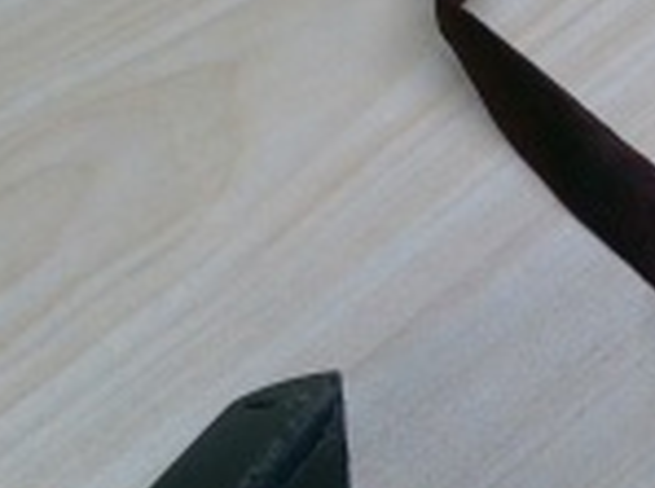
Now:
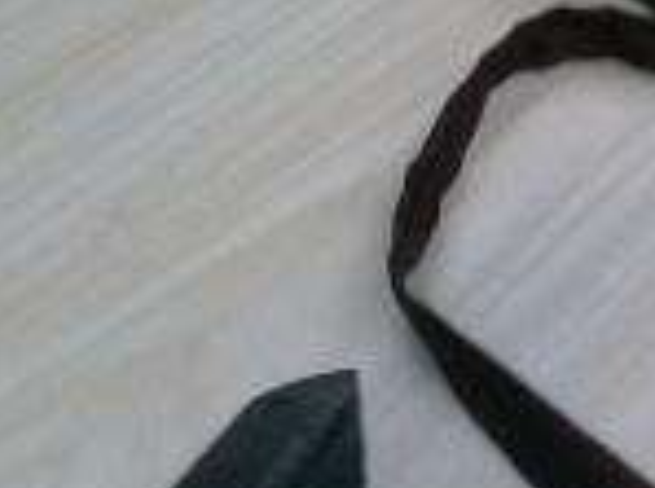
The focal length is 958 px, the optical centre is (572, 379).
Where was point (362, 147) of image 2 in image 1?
out of view
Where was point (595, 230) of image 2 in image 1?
out of view
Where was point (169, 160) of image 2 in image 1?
out of view
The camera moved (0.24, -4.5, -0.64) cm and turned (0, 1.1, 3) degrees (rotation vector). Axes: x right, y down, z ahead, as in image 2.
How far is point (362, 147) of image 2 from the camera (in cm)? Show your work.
Same point in image 1: out of view, so can't triangulate
Estimated depth ≈ 19.0 cm
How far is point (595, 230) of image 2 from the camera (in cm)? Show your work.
Same point in image 1: out of view, so can't triangulate
Estimated depth ≈ 18.1 cm
